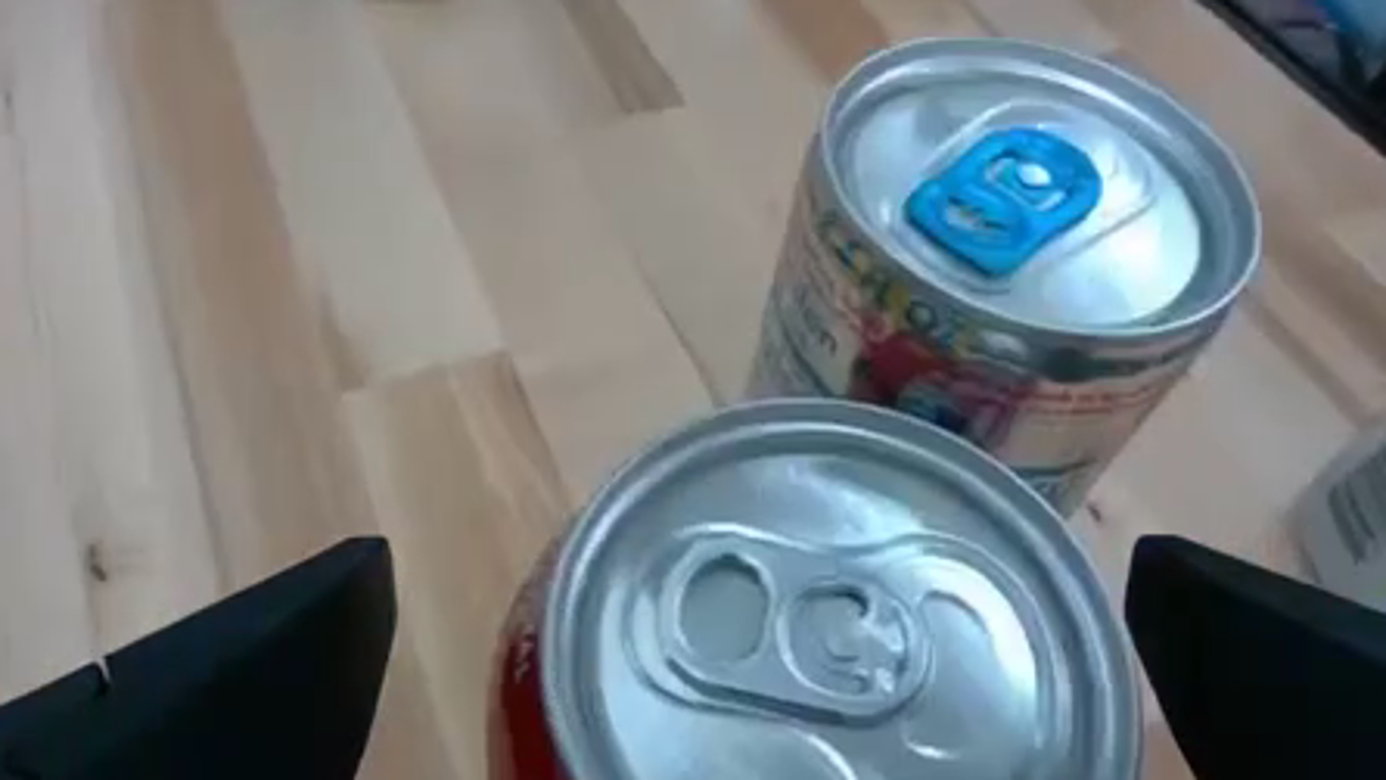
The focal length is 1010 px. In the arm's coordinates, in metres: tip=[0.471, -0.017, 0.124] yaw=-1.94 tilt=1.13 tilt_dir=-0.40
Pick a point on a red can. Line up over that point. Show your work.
Red can: at (831, 694)
Going straight down, the gripper lands at: (764, 583)
Offset right in the picture ≈ 0.005 m
Offset up in the picture ≈ -0.018 m
Picture right, in the arm's axes = (cos(yaw), sin(yaw)) = (cos(-1.94), sin(-1.94)) = (-0.361, -0.933)
Picture up, in the arm's axes = (-sin(yaw), cos(yaw)) = (0.933, -0.361)
Move = offset right × picture right + offset up × picture up = 0.005 × (-0.361, -0.933) + (-0.018) × (0.933, -0.361) = (-0.019, 0.002) m
Target = tip + move = (0.471, -0.017) + (-0.019, 0.002) = (0.452, -0.015) m
Distance to move = √((-0.019)² + 0.002²) = 0.019 m
Lined up before moving (within 0.02 m)? 0.019 < 0.02, so yes
